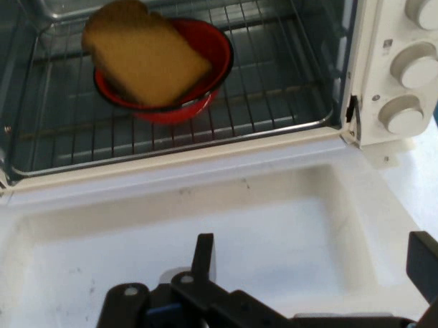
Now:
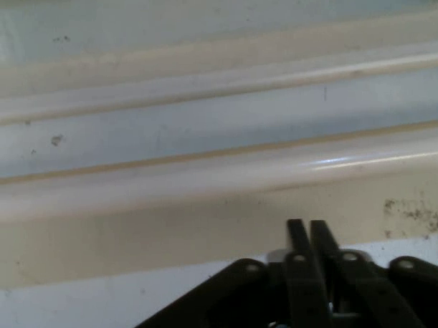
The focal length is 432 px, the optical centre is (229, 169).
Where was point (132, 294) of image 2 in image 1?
out of view
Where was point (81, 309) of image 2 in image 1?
out of view
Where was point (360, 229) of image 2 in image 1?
out of view
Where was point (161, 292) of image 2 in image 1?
out of view
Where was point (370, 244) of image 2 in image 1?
out of view
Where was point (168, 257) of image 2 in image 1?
out of view
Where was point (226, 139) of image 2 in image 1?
out of view
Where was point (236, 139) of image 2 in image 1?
out of view
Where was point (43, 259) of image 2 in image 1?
out of view
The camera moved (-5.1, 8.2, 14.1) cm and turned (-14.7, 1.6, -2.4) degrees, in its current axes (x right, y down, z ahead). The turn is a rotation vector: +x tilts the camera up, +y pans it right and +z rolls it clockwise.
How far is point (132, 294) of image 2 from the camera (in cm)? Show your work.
Match in image 1: out of view, so can't triangulate
Estimated depth ≈ 25.3 cm
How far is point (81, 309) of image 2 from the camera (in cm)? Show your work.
Match in image 1: out of view, so can't triangulate
Estimated depth ≈ 25.2 cm
